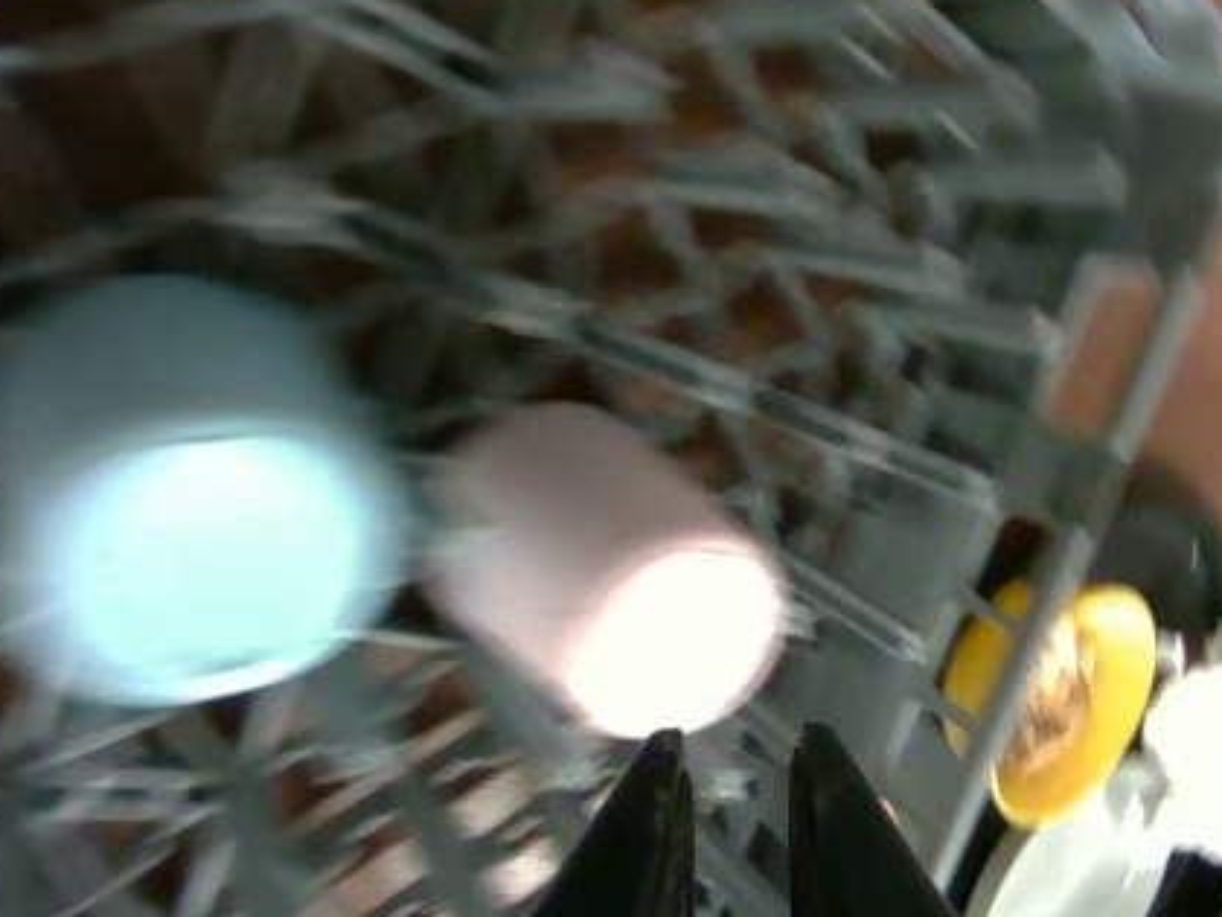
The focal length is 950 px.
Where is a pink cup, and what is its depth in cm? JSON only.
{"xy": [609, 601], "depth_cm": 21.4}
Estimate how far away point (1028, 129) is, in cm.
37.6
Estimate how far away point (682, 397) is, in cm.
32.7
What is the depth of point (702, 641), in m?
0.228
